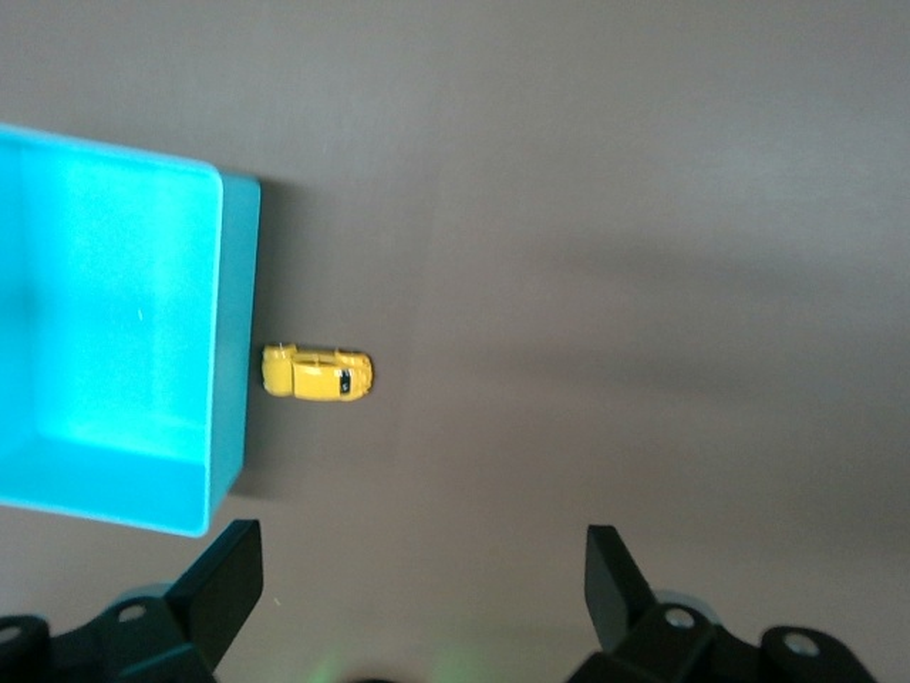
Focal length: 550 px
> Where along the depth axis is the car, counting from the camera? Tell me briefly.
Roughly 51.8 cm from the viewpoint.
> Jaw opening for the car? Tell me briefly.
roughly 4.7 cm
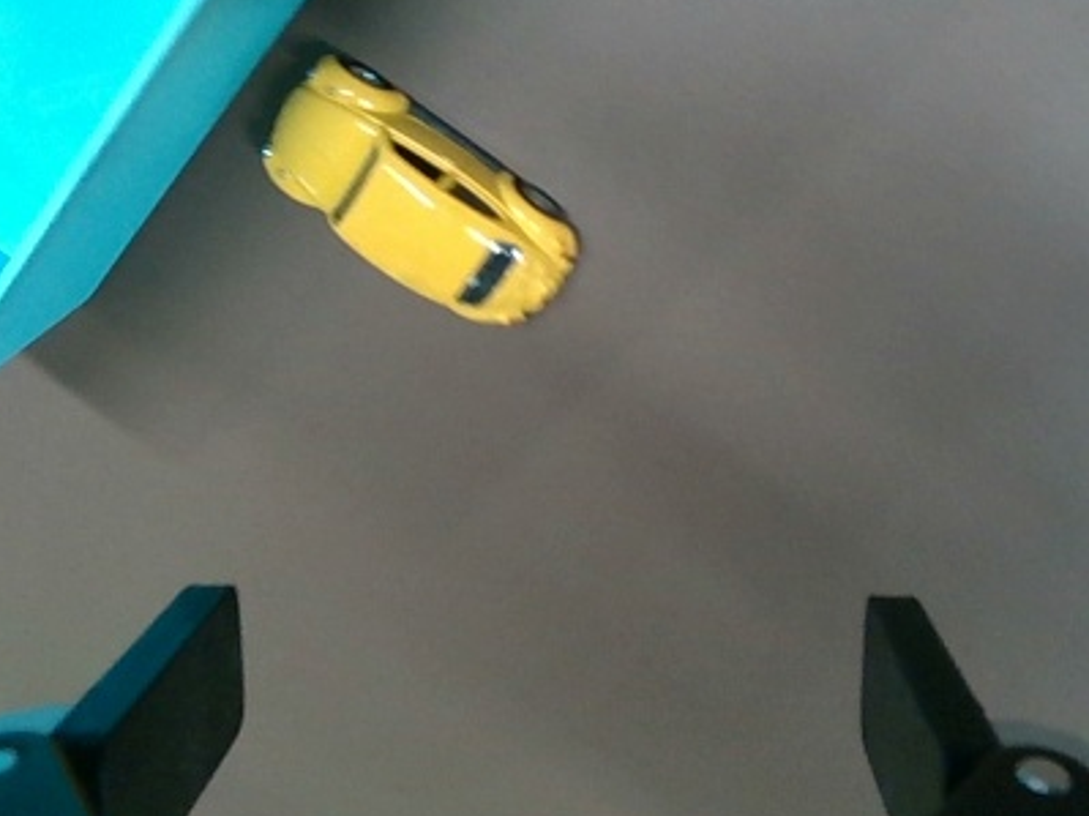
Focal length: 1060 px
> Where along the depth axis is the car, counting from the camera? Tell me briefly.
Roughly 32.8 cm from the viewpoint.
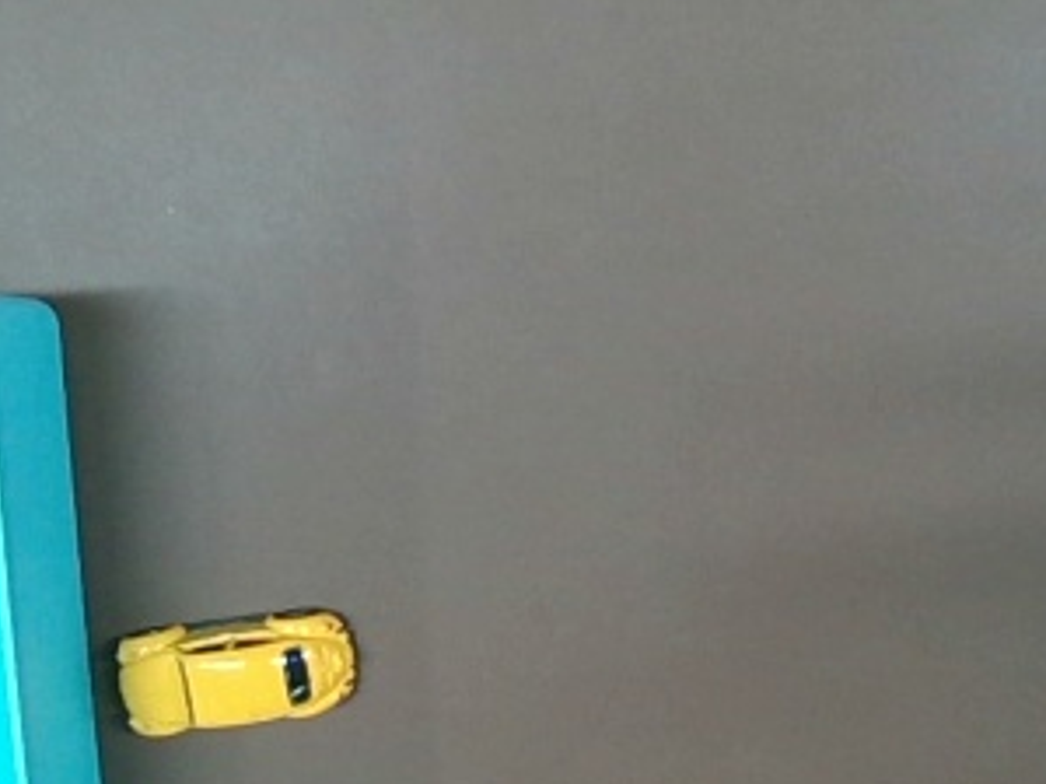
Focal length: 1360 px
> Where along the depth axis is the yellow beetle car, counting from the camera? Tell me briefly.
Roughly 60.0 cm from the viewpoint.
